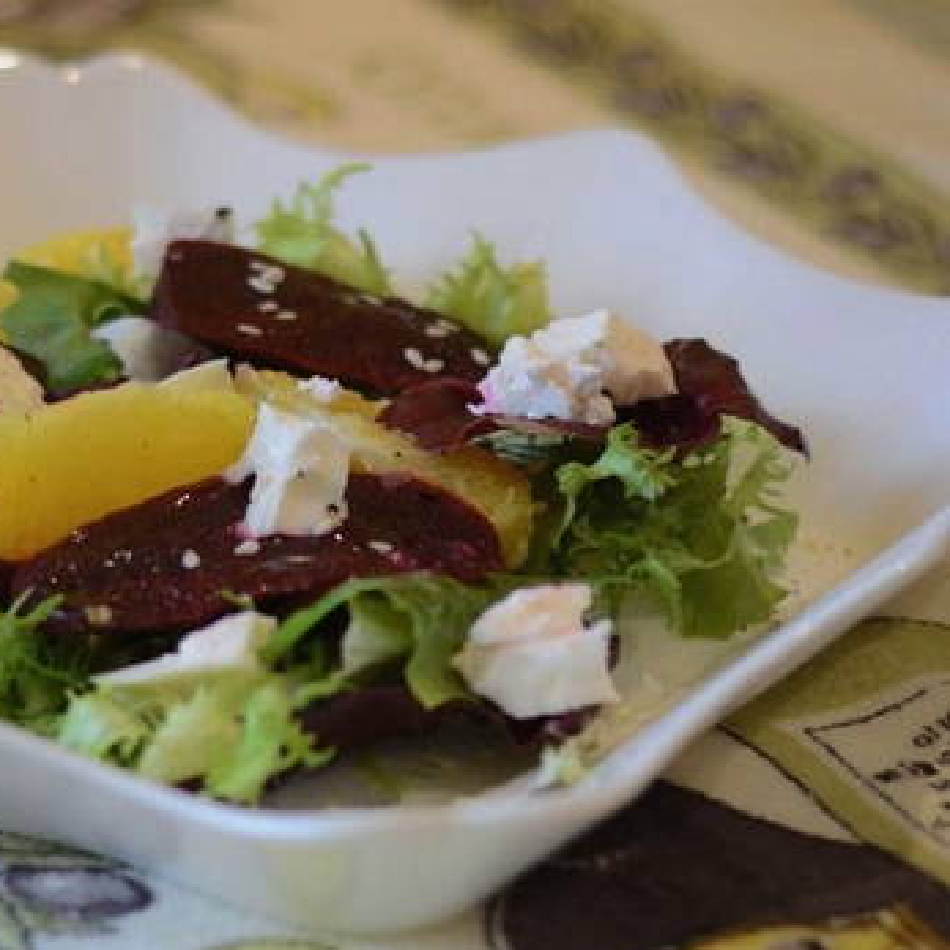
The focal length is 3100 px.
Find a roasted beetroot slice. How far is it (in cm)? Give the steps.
Position in the image: (212, 562)
Endpoints: (15, 584), (491, 529)
Apparent size = √((491 − 15)² + (584 − 529)²) = 479 px
Actual size ≈ 6.9 cm
Distance = focal length × actual size ÷ apparent size = 3100 × 6.9 ÷ 479 = 44.7 cm
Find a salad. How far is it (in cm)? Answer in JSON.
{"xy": [212, 496], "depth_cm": 45.3}
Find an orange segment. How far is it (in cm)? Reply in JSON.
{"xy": [64, 464], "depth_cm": 45.7}
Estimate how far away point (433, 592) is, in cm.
43.0
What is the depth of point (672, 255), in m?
0.548
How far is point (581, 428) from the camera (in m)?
0.460
